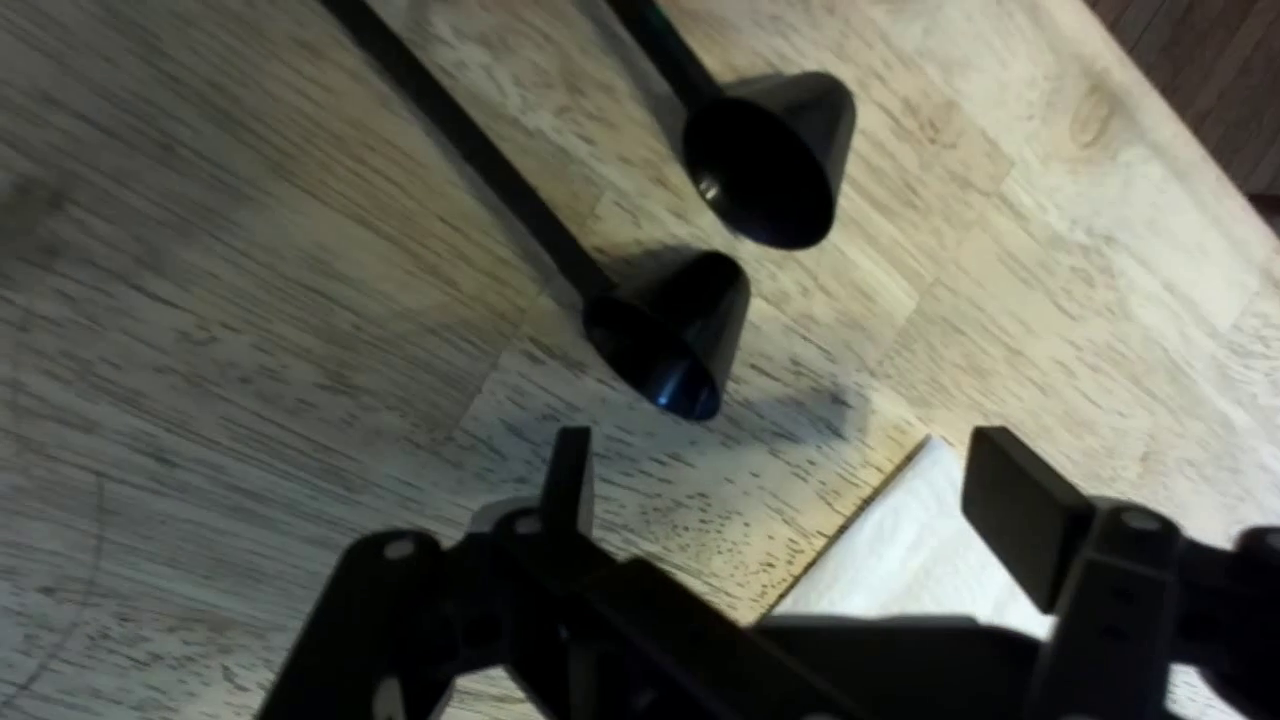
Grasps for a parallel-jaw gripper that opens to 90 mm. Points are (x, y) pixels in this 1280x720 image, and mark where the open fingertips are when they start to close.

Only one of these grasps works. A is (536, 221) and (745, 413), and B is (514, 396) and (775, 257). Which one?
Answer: A

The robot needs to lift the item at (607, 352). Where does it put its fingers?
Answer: [[521, 260], [748, 374]]

